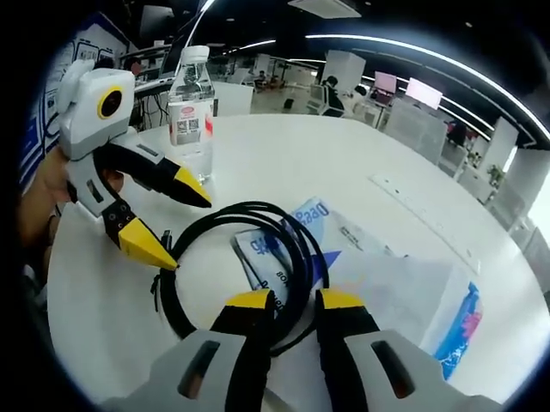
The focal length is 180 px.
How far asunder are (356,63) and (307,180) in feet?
16.369

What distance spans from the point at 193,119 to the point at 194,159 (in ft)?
0.162

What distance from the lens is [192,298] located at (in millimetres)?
119

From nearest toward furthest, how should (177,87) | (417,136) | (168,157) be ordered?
1. (177,87)
2. (168,157)
3. (417,136)

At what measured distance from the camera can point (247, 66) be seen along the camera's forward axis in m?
3.848

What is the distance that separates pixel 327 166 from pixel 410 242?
0.670 ft

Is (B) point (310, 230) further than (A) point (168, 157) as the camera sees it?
No

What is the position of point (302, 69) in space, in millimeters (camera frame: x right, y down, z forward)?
(229, -3854, 4000)

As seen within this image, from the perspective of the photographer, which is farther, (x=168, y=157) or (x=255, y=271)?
(x=168, y=157)

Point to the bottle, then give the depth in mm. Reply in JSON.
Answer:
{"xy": [191, 107], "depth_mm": 143}

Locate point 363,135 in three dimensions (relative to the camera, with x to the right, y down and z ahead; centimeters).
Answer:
(26.5, -28.0, 62.3)

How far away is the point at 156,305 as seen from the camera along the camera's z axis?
0.101 meters

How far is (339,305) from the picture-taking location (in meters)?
0.087

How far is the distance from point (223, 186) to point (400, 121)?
1.277 m

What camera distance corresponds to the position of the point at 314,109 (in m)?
2.908

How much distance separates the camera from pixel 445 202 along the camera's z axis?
1.171 ft

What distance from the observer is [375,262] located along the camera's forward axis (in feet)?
0.524

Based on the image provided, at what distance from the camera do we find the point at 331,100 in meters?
2.442

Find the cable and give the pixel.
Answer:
(296,245)
